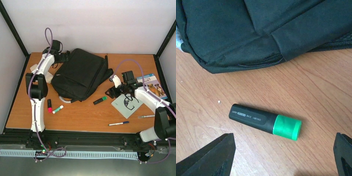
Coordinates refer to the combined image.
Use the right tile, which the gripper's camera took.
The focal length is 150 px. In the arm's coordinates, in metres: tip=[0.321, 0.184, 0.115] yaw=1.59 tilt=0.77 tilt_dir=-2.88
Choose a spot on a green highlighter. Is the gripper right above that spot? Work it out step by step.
Green highlighter: pixel (265, 122)
Where the gripper would land: (302, 138)
Error right in the picture ~ -0.047 m
Error up in the picture ~ 0.020 m
Picture right, in the arm's axes = (cos(yaw), sin(yaw)) = (cos(1.59), sin(1.59)) = (-0.019, 1.000)
Picture up, in the arm's axes = (-sin(yaw), cos(yaw)) = (-1.000, -0.019)
Move = error right * picture right + error up * picture up = -0.047 * (-0.019, 1.000) + 0.020 * (-1.000, -0.019) = (-0.019, -0.047) m
Goal = tip + move = (0.321, 0.184) + (-0.019, -0.047) = (0.302, 0.137) m
Length of the move = sqrt((-0.019)**2 + (-0.047)**2) = 0.051 m
Lined up (within 0.02 m)? 0.051 >= 0.02, so no
